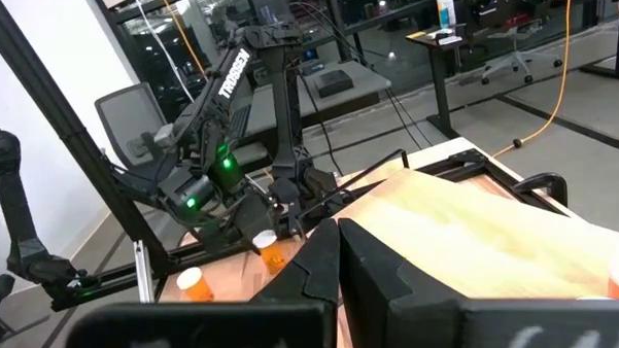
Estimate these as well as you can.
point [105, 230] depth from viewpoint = 312 cm
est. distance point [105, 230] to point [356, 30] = 315 cm
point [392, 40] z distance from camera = 351 cm
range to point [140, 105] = 254 cm
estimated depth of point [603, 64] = 284 cm
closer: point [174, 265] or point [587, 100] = Point [174, 265]
